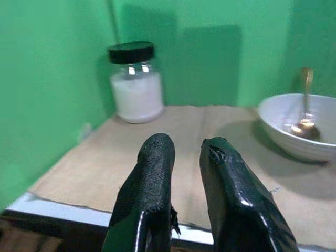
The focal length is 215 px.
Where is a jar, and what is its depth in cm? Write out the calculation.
Location: (134, 84)
Endpoints: (111, 85), (161, 79)
Apparent span = sqrt((161 - 111)**2 + (85 - 79)**2) = 50 px
Actual span ~ 10.5 cm
Distance from the camera = focal length * actual span / apparent span = 215 * 10.5 / 50 = 45.1 cm
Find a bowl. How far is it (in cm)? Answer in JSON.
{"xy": [299, 123], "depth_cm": 37.3}
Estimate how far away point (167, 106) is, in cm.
53.2
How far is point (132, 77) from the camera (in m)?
0.427
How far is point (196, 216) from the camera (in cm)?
25.7
